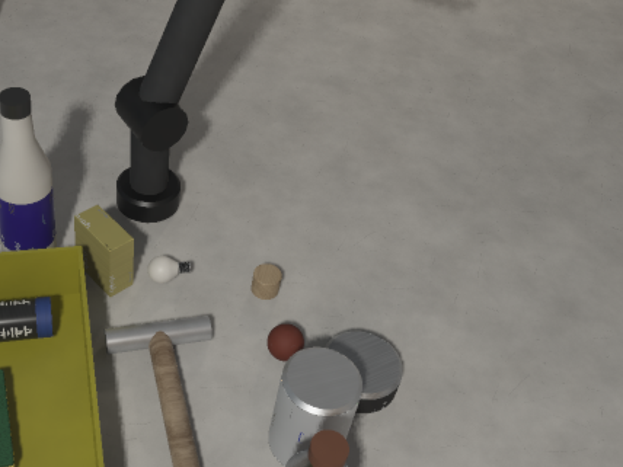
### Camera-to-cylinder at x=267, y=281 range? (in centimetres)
The depth at the cylinder at x=267, y=281 is 96.8 centimetres.

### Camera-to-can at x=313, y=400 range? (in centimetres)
The depth at the can at x=313, y=400 is 76.9 centimetres.

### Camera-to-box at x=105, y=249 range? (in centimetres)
The depth at the box at x=105, y=249 is 90.1 centimetres.

